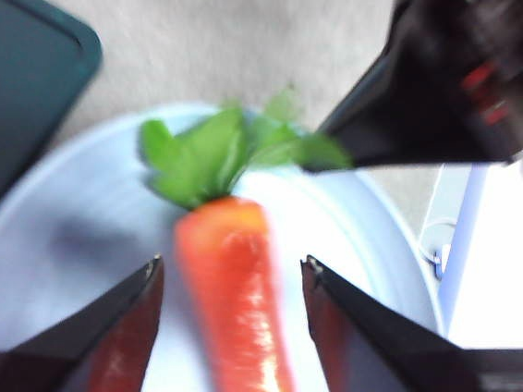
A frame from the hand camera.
The carrot at <232, 306> sits 0.019 meters from the gripper's fingertips.
